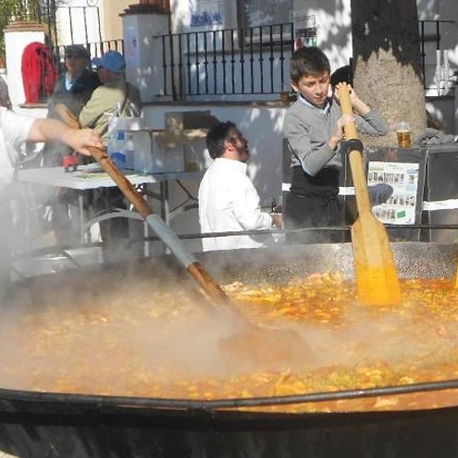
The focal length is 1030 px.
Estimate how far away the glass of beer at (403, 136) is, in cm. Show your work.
Endpoints: (402, 121), (406, 148)
Real span ≈ 19.1 cm
Span in the image = √((406 − 402)² + (148 − 121)²) = 27 px
Distance = focal length × real span ÷ span in the image = 1030 × 19.1 ÷ 27 = 728.6 cm
